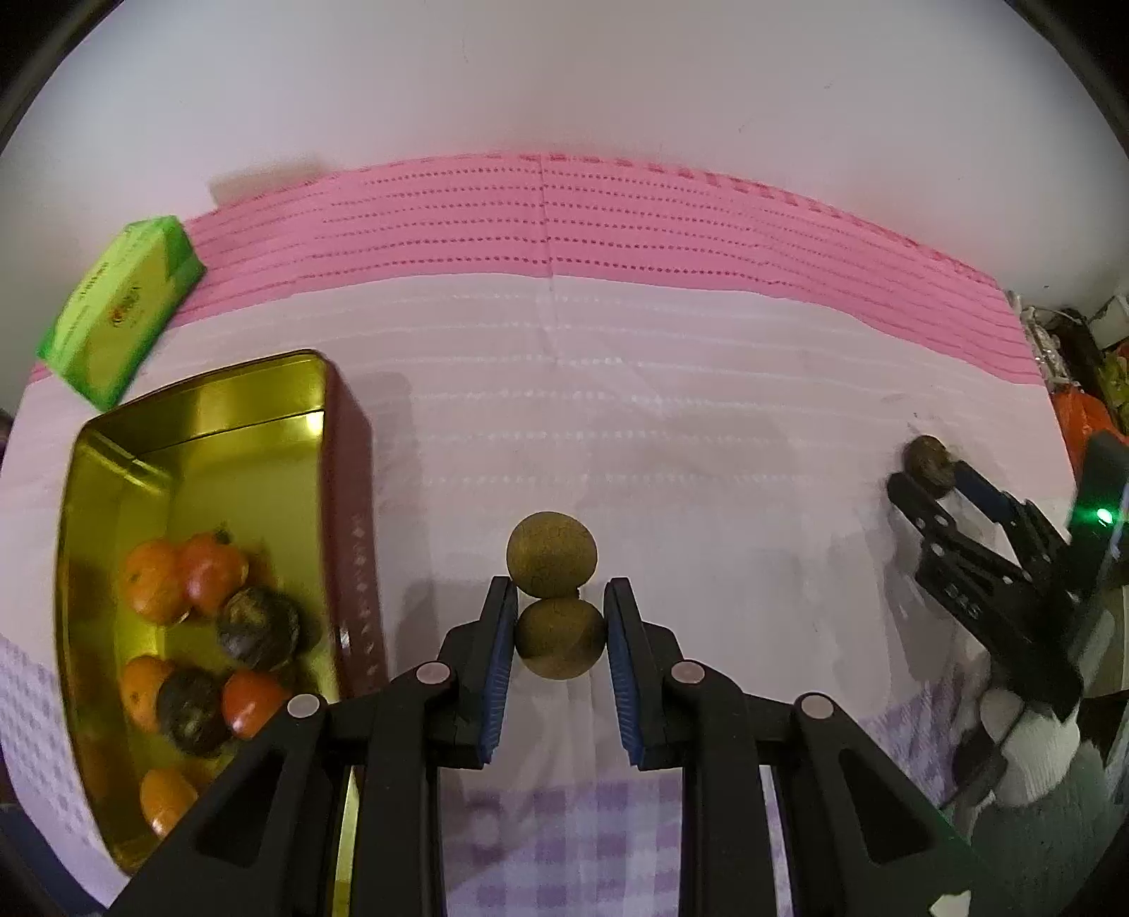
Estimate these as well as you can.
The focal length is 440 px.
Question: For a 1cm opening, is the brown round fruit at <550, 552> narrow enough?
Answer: No

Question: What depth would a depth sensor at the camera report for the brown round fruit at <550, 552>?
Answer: 11.9cm

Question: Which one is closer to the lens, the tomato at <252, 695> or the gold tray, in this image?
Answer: The tomato

